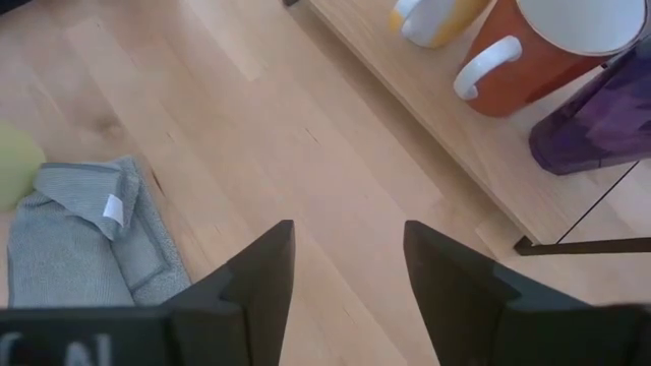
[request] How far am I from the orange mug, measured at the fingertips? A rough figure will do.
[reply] 21 cm.
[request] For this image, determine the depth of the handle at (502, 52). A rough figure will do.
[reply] 23 cm.
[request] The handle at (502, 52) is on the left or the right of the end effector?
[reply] Right.
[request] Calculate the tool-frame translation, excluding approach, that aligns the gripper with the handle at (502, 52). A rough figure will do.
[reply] Right 12 cm, up 6 cm.
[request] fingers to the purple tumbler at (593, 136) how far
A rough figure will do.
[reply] 26 cm.
